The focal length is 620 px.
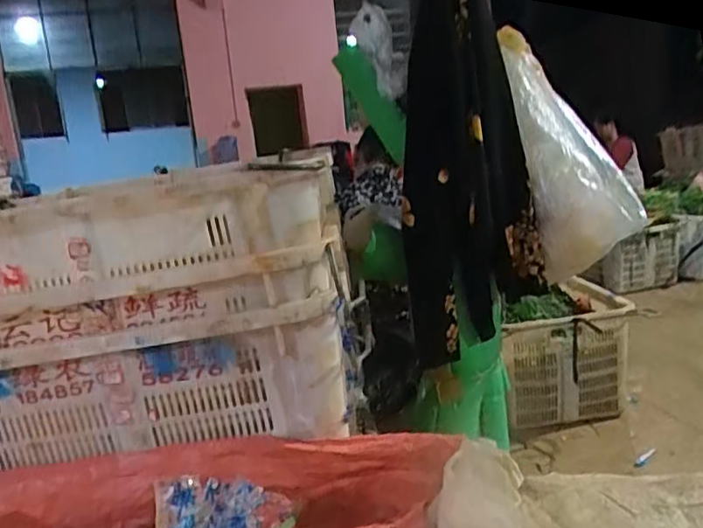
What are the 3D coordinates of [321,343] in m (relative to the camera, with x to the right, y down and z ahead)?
(-0.043, 0.113, 0.891)

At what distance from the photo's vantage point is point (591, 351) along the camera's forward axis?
6.733 ft

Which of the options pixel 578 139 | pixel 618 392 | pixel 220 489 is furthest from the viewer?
pixel 618 392

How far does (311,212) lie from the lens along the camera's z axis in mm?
879

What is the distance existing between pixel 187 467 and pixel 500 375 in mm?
684

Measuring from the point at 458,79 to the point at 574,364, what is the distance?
1294mm

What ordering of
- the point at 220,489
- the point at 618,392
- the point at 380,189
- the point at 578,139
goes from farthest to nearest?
the point at 618,392 → the point at 380,189 → the point at 578,139 → the point at 220,489

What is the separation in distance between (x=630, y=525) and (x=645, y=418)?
1.503 metres

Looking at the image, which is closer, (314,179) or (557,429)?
(314,179)

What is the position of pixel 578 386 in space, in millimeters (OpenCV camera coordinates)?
(766, 415, 2100)

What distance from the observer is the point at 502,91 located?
1.143 m

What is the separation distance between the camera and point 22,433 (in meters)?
0.894

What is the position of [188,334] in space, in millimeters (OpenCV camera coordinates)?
(-229, 99, 873)

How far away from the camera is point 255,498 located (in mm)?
773

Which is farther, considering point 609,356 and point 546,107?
point 609,356

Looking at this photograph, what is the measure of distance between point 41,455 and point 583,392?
5.719ft

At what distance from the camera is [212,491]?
80.5 cm

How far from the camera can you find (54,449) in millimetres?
906

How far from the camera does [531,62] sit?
1.258 metres

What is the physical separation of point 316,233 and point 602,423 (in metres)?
1.627

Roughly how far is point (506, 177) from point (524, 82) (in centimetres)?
20.8

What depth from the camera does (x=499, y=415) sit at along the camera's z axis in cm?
134.3

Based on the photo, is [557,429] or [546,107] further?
[557,429]
